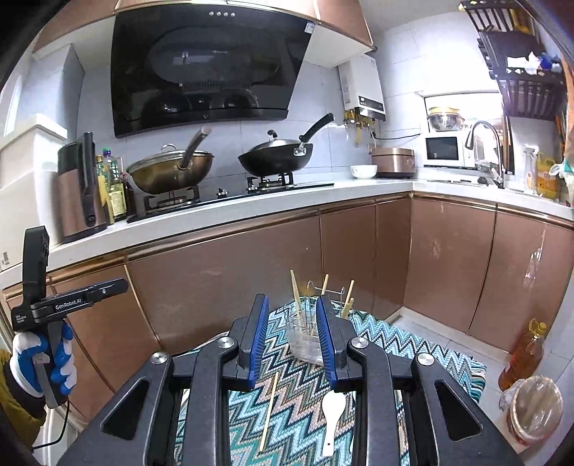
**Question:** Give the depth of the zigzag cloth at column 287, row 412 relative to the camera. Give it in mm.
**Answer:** About 322 mm

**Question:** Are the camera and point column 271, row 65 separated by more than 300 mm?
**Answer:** Yes

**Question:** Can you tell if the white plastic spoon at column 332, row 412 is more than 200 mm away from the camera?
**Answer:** Yes

